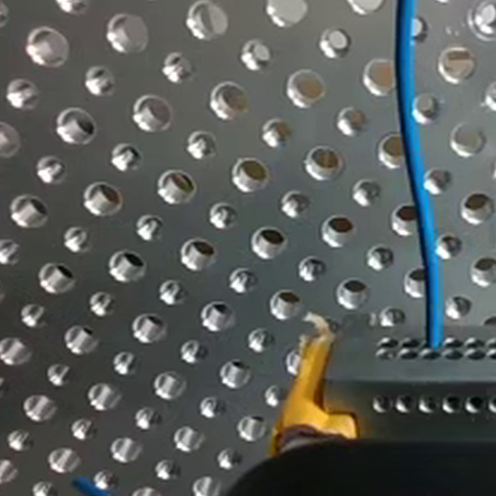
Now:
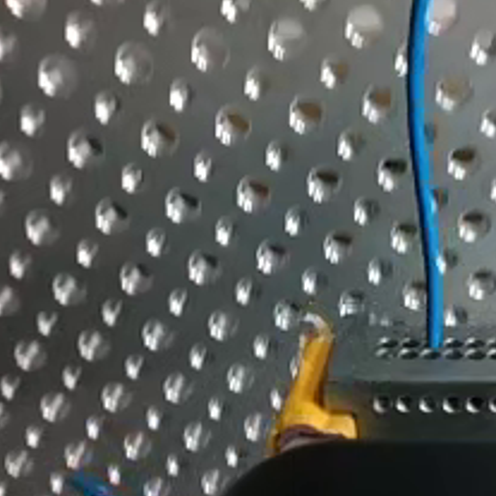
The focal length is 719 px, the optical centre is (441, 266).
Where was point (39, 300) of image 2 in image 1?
[28, 295]
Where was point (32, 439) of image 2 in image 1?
[15, 445]
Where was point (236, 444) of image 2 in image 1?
[229, 449]
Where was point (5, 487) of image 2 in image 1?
out of view
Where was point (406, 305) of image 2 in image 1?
hidden
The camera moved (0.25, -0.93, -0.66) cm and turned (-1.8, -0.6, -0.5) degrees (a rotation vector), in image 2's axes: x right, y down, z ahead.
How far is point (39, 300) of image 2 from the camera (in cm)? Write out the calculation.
Match in image 1: (28, 295)
Lens distortion: small
Corrected for the turn = (28, 295) rotated by (1.8, 0.6, 0.5) degrees = (38, 269)
Parallax in y = 269 - 300 = -31 px
Pixels from centre = 269 - 266 = 3 px
Depth = (focal length · move down - pixels from centre · move ahead) / parallax = (719 · (-0.93) - 3 · (-0.66)) / (-31) = (-668.67 - (-1.98)) / (-31) = -666.69 / (-31) = 21.5 cm
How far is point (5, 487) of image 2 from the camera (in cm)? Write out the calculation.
Match in image 1: out of view, so can't triangulate
Estimated depth ≈ 24.3 cm
